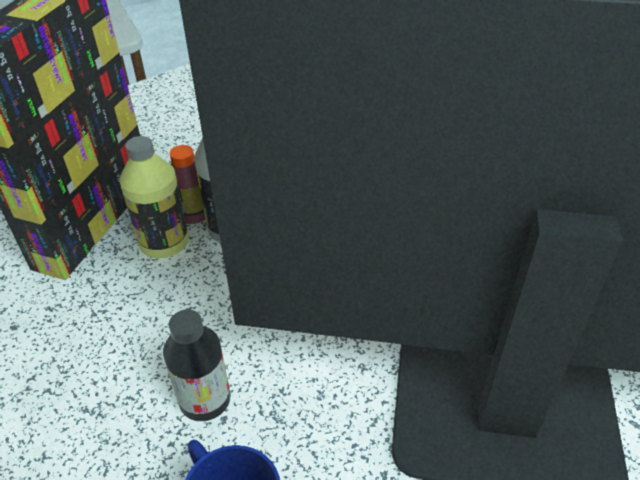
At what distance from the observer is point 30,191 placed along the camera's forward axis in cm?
70.5

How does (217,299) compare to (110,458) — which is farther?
(217,299)

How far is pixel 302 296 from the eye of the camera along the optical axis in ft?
1.896

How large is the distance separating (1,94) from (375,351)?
0.466m

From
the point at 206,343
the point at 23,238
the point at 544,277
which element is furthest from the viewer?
the point at 23,238

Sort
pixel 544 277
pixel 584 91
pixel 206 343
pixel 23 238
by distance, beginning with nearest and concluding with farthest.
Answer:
pixel 584 91 < pixel 544 277 < pixel 206 343 < pixel 23 238

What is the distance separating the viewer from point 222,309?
765mm

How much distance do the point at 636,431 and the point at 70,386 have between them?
584 mm

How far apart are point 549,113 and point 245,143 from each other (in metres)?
0.207

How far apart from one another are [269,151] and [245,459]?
10.50 inches

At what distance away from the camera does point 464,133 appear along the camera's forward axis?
433 millimetres

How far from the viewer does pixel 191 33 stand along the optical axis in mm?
412

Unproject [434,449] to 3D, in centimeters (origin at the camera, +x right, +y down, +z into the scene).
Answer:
(11.0, 20.2, 62.5)

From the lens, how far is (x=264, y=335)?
2.418 feet

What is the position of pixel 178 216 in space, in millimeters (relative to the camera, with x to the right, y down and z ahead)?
(-175, -29, 802)

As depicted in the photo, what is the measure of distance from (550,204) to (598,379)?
30.2cm

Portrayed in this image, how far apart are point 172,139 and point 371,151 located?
621mm

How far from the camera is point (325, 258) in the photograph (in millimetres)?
539

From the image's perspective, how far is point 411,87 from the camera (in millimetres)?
415

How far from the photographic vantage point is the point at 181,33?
8.938 ft

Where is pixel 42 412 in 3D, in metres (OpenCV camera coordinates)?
(-0.287, 0.178, 0.671)

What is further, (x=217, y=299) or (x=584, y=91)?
(x=217, y=299)

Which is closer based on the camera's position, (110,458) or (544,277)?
(544,277)
